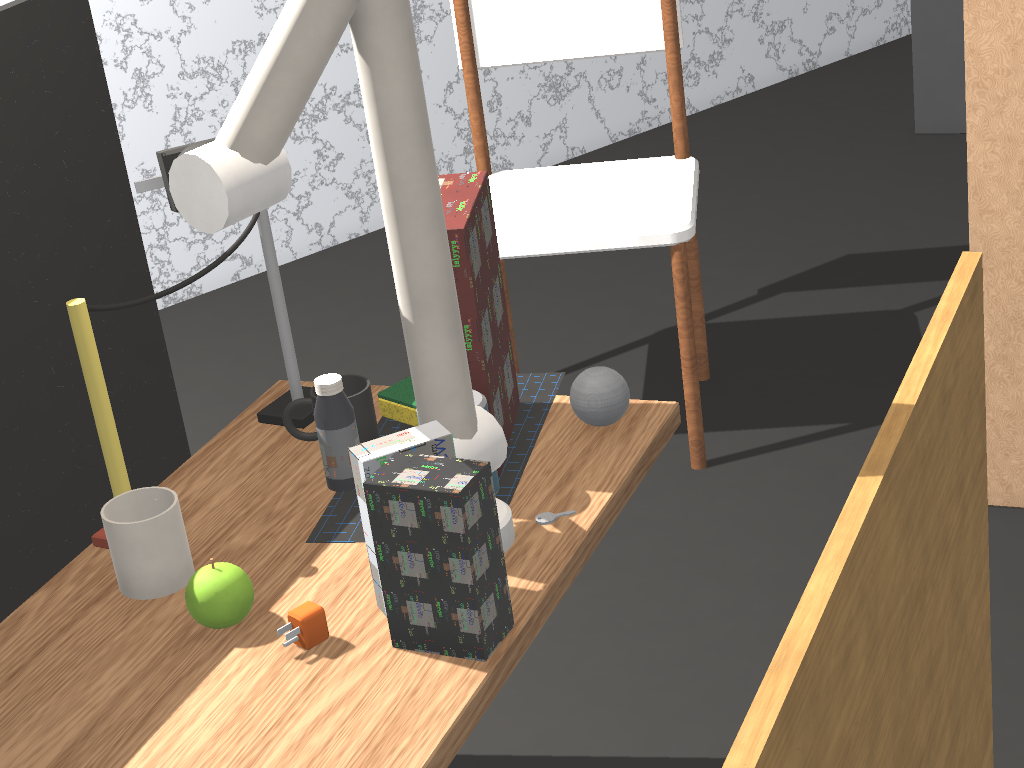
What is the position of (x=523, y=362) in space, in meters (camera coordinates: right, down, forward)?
(0.024, -0.045, 3.751)

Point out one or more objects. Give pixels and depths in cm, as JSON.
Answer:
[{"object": "mug", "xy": [148, 542], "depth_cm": 176.7}, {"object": "ball", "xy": [599, 396], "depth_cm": 197.9}]

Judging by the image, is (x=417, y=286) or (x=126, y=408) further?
(x=126, y=408)

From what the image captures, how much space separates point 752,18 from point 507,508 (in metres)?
3.781

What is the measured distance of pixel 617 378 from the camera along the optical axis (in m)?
1.993

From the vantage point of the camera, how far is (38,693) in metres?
1.658

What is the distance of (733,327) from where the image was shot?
3.777 meters

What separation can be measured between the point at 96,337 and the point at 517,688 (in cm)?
86.1

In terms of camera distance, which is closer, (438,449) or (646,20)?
(438,449)

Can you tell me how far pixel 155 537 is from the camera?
5.800ft

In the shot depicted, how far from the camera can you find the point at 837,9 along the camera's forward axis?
552.2 cm

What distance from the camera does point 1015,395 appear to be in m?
2.858

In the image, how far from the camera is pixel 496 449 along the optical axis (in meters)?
1.759

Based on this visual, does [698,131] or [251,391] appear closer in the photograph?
[251,391]

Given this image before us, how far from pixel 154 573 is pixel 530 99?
3256mm

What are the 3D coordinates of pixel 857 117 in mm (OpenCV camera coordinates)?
(968, -747, 5016)

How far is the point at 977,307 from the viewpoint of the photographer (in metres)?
1.839

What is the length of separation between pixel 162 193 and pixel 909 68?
93.88 inches
